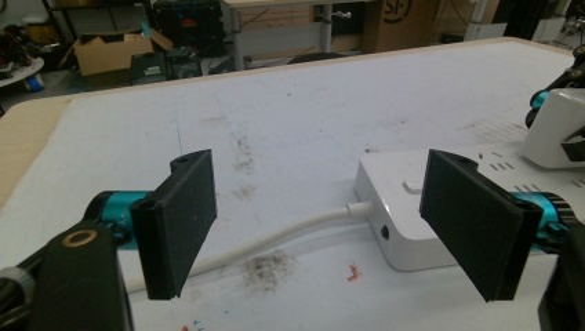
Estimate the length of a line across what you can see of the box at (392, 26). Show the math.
Actual size ≈ 57.7 cm
Endpoints: (364, 26), (433, 26)
Size in pixels = 433 - 364 = 69 px
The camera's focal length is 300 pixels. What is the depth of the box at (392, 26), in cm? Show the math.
Depth = focal length × actual size / size in pixels = 300 × 57.7 / 69 = 250.9 cm
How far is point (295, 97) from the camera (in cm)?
39.5
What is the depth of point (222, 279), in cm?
18.3
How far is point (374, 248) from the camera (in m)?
0.200
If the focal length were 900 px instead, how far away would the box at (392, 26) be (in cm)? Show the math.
Depth = focal length × actual size / size in pixels = 900 × 57.7 / 69 = 752.6 cm
